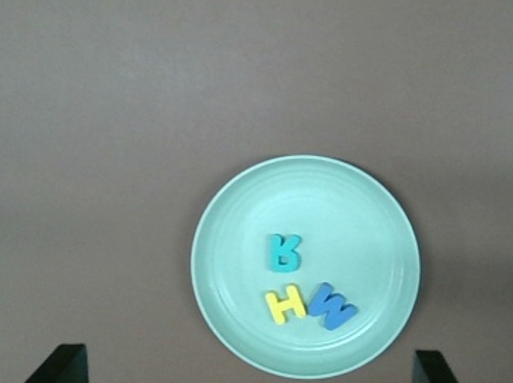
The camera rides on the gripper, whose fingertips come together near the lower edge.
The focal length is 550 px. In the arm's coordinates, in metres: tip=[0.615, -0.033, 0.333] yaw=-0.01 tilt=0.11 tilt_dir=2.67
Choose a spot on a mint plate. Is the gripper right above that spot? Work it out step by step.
Mint plate: at (367, 234)
Going straight down, the gripper lands at: (311, 222)
Error right in the picture: about 0.050 m
Error up in the picture: about -0.011 m
Picture right, in the arm's axes = (cos(yaw), sin(yaw)) = (cos(-0.01), sin(-0.01)) = (1.000, -0.010)
Picture up, in the arm's axes = (-sin(yaw), cos(yaw)) = (0.010, 1.000)
Move = error right * picture right + error up * picture up = 0.050 * (1.000, -0.010) + (-0.011) * (0.010, 1.000) = (0.050, -0.011) m
Target = tip + move = (0.615, -0.033) + (0.050, -0.011) = (0.665, -0.044) m
Distance to move = sqrt(0.050^2 + (-0.011)^2) = 0.051 m
Lined up (within 0.02 m)? 0.051 >= 0.02, so no
